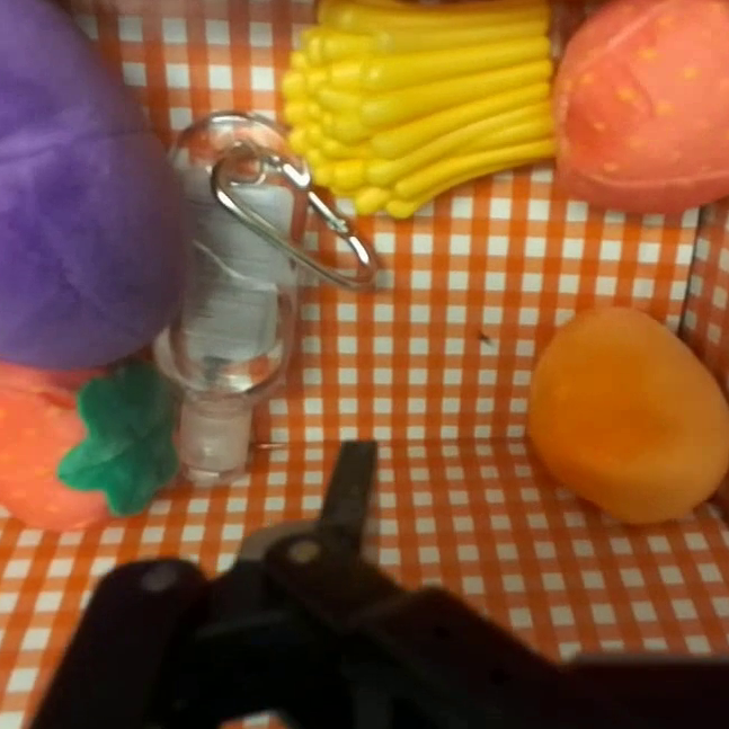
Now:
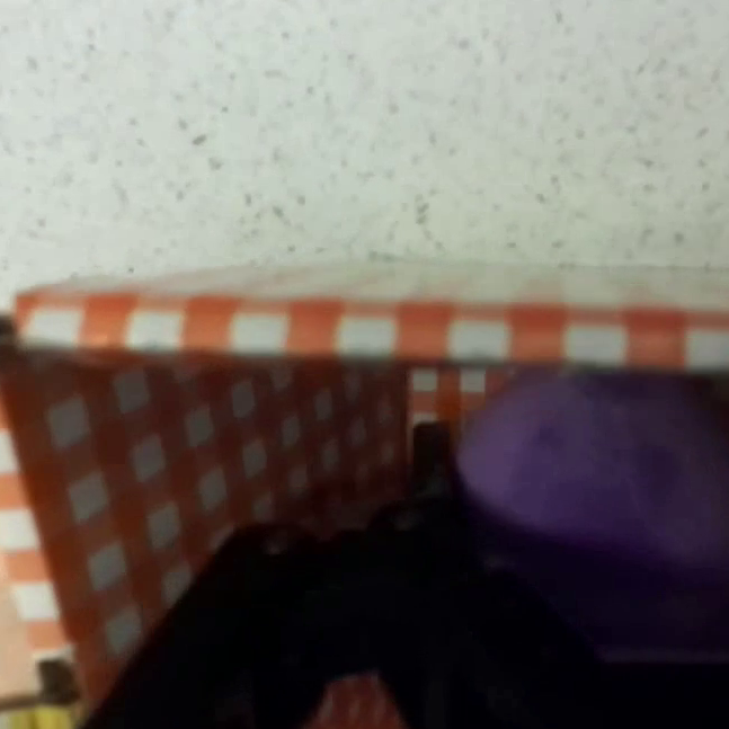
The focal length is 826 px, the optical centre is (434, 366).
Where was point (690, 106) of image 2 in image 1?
out of view
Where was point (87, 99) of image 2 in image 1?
out of view
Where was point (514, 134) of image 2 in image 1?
out of view
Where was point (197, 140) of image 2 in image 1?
out of view
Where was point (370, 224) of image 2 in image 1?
out of view
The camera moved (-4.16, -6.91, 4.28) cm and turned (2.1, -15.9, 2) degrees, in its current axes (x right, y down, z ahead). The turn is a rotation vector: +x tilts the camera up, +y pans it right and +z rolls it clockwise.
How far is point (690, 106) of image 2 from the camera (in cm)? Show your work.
Same point in image 1: out of view, so can't triangulate
Depth: about 15.9 cm
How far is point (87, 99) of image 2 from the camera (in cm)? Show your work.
Same point in image 1: out of view, so can't triangulate
Depth: about 17.5 cm
